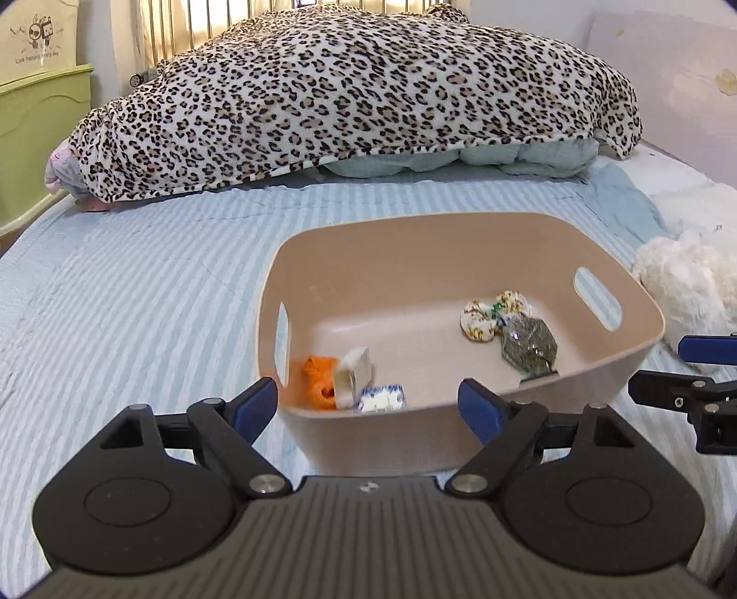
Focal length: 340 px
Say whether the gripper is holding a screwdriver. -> No, the gripper isn't holding a screwdriver.
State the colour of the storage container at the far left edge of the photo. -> The container is light green.
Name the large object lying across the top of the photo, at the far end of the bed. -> It is a leopard-print blanket.
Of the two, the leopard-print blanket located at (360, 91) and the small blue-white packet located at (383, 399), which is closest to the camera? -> the small blue-white packet
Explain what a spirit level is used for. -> A spirit level is used to check whether a surface is perfectly horizontal or vertical.
